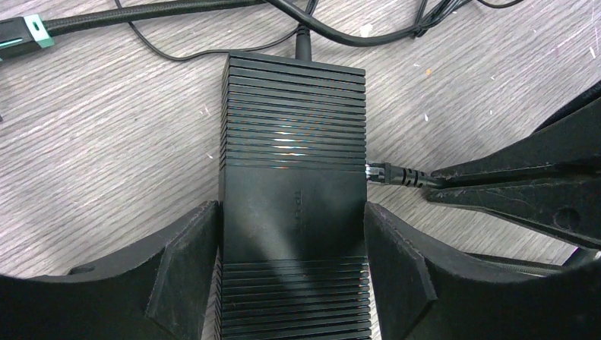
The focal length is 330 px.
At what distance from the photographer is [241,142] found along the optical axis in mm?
136

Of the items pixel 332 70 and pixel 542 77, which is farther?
pixel 542 77

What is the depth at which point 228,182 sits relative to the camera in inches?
5.20

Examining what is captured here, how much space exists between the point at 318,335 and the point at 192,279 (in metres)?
0.061

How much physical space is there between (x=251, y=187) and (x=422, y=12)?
6.20 inches

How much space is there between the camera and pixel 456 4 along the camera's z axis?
0.199 meters

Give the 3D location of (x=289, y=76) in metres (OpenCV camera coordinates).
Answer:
(-0.005, -0.042, 0.145)

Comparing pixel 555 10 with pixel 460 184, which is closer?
pixel 460 184

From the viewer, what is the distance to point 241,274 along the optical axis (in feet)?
0.420

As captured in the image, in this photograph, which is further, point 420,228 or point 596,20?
point 596,20

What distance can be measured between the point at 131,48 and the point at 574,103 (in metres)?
0.188

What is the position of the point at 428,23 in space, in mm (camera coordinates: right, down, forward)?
(76, -87, 196)

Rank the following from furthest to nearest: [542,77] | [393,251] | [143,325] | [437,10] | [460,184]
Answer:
[542,77] > [437,10] > [460,184] > [393,251] > [143,325]

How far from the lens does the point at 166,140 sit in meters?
0.155

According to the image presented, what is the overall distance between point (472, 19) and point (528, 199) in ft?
0.481

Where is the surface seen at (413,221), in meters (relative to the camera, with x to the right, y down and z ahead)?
(0.064, 0.029, 0.184)

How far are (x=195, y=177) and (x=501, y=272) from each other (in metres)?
0.128

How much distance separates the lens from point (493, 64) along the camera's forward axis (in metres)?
0.216

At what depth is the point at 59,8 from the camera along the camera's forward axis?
0.150 metres

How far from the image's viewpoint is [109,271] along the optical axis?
0.231 feet

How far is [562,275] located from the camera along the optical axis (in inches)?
1.62

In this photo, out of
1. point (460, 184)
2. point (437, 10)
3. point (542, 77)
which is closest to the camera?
point (460, 184)

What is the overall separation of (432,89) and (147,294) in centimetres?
18.8
